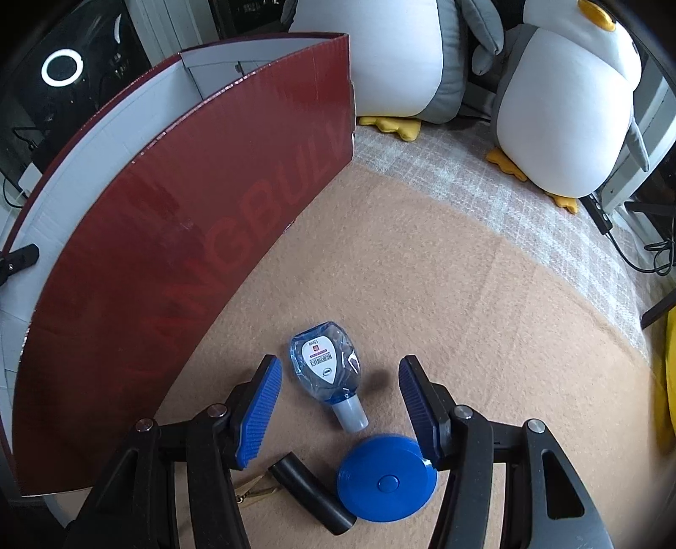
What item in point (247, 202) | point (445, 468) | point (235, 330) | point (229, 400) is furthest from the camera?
point (235, 330)

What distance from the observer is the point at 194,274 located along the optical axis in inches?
4.30

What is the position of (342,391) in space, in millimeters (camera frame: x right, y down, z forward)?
(2, 46, 117)

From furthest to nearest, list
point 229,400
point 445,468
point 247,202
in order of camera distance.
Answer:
point 247,202, point 229,400, point 445,468

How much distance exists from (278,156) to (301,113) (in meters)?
0.03

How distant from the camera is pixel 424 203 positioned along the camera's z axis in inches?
6.58

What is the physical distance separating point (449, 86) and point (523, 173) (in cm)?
10.0

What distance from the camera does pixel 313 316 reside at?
144 mm

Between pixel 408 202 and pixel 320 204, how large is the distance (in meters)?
0.06

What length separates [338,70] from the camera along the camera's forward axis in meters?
0.10

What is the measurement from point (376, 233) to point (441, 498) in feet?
0.55

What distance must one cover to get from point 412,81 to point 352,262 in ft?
0.50

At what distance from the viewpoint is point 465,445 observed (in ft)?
0.19

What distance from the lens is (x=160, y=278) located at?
0.298 feet

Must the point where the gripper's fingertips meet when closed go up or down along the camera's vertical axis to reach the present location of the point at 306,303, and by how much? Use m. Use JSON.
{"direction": "up", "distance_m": 0.031}

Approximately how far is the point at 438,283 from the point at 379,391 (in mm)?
71

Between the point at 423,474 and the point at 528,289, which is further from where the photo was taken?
the point at 528,289

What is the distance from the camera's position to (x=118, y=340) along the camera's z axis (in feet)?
0.26

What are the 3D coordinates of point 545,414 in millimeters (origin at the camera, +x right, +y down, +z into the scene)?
(131, 77, 113)

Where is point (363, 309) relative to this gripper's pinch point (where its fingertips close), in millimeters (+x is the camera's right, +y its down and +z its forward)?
(12, -28, 15)

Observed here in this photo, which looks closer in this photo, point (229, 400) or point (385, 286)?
point (229, 400)

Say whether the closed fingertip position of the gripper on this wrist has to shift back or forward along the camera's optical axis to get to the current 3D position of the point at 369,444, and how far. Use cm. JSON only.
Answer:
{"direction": "back", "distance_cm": 2.1}

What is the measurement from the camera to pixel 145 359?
10.1 cm

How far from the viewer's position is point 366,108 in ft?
0.60

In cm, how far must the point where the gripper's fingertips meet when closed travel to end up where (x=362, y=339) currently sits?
1.9

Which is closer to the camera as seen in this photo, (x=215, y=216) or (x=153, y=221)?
(x=153, y=221)

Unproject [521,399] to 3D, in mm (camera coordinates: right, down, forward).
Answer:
(110, 64, 119)
